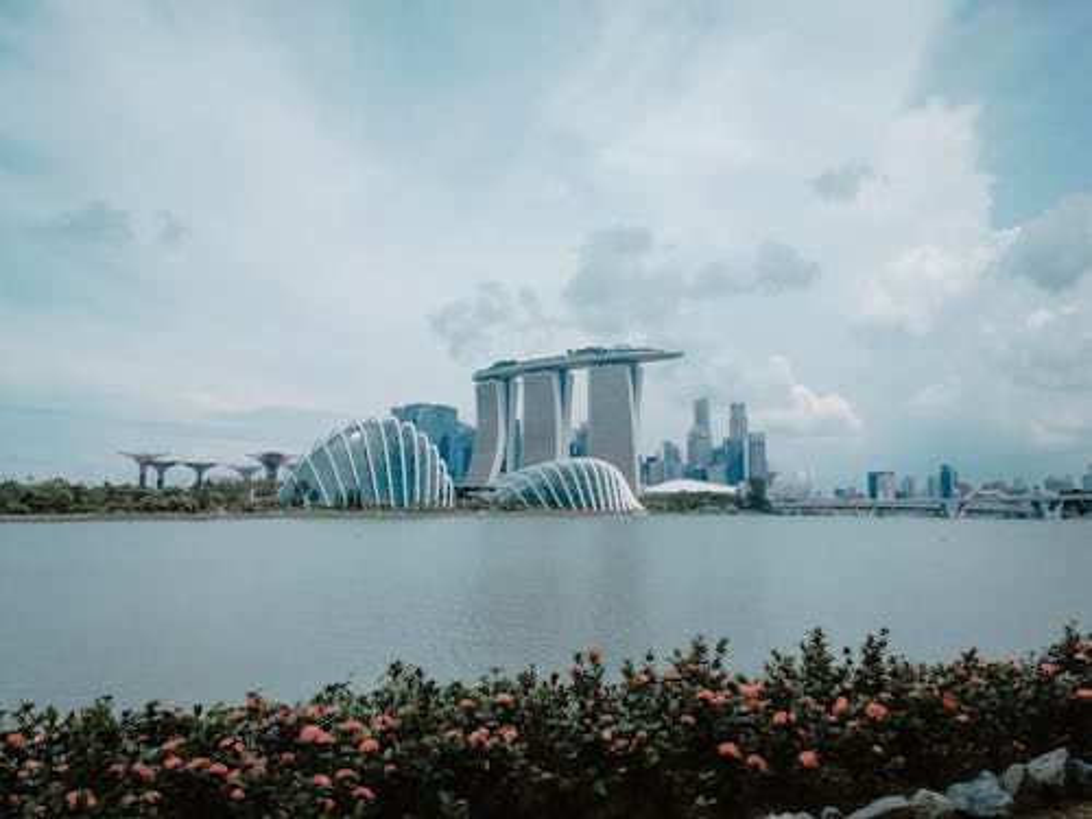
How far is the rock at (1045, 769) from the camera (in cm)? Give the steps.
Edge pixels: (1025, 766), (1067, 766)
Real size ≈ 28.0 cm
Size in the image = 1067 − 1025 = 42 px
Focal length ≈ 770 px
Depth = focal length × real size / size in the image = 770 × 28.0 / 42 = 513.3 cm
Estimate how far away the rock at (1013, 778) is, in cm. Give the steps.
Edge pixels: (1026, 767), (1003, 789)
Real size ≈ 20.3 cm
Size in the image = √((1026 − 1003)² + (789 − 767)²) = 32 px
Depth = focal length × real size / size in the image = 770 × 20.3 / 32 = 488.5 cm
